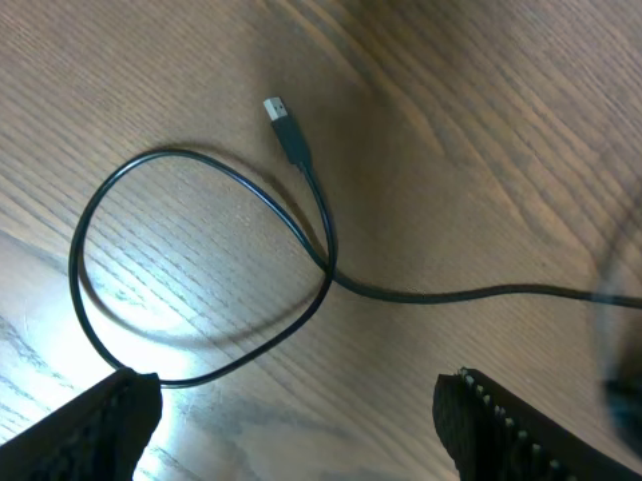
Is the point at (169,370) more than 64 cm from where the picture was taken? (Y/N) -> N.
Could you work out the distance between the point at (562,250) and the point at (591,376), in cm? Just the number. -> 9.7
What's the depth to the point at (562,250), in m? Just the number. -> 0.303
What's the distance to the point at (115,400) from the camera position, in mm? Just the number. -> 81
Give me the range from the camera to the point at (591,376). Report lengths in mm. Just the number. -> 319
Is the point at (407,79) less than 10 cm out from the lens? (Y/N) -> N.
